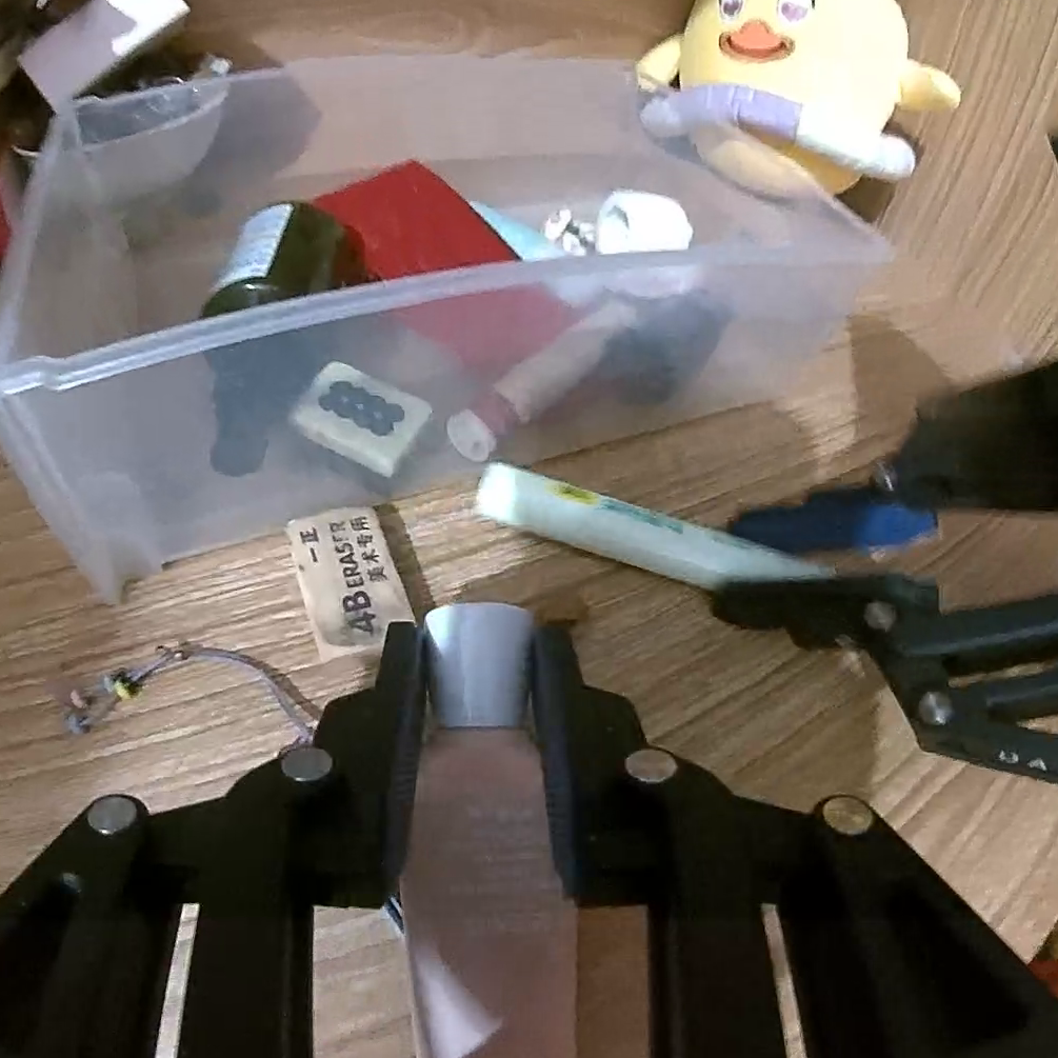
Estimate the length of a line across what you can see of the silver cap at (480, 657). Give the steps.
Actual size ≈ 2.3 cm
Opposite edges: (480, 603), (480, 729)
Size in pixels = 729 - 603 = 126 px
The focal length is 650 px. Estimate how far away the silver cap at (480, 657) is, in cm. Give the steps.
Depth = focal length * actual size / size in pixels = 650 * 2.3 / 126 = 11.9 cm
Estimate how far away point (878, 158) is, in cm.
27.7
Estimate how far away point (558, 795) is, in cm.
7.9
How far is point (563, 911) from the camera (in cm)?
8.5
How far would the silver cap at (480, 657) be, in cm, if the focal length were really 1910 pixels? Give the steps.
Depth = focal length * actual size / size in pixels = 1910 * 2.3 / 126 = 34.9 cm
